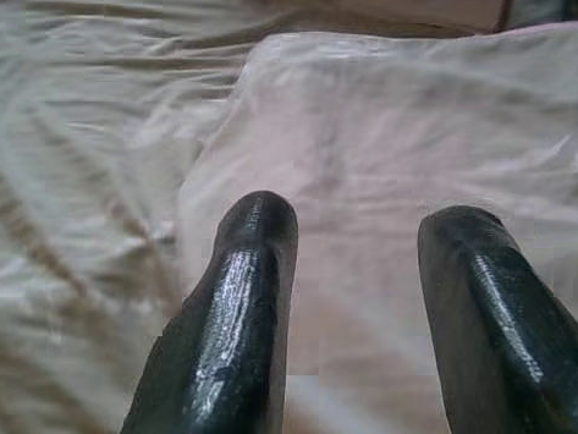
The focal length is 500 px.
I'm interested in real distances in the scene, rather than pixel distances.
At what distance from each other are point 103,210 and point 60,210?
33 millimetres

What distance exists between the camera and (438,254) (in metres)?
0.092

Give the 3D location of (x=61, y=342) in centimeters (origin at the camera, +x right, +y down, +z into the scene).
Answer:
(-14.3, 7.9, 32.1)

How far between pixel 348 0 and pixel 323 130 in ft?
1.356

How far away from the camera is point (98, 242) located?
0.371 m

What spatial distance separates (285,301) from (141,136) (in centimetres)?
43.4

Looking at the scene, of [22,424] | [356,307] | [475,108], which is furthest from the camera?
[475,108]

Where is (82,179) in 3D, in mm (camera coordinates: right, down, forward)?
(-176, -33, 429)

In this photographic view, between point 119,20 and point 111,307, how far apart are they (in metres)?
0.430

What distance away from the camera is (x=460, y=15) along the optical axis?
2.065ft

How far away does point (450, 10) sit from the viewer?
0.632 m

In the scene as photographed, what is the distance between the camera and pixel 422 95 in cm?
35.1

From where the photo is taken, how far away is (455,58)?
384mm

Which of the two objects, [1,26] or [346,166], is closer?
[346,166]

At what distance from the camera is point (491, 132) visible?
0.321 metres

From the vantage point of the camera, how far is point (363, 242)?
10.31 inches

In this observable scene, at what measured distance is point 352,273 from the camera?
0.811 feet

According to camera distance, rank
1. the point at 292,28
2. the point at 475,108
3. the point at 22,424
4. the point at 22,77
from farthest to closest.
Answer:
the point at 292,28 → the point at 22,77 → the point at 475,108 → the point at 22,424

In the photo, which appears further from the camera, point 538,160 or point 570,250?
point 538,160

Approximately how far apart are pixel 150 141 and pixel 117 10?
269 mm

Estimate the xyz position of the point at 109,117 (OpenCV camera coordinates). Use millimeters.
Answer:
(-179, -99, 497)

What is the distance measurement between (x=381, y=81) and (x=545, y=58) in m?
0.137

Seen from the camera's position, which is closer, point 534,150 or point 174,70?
point 534,150
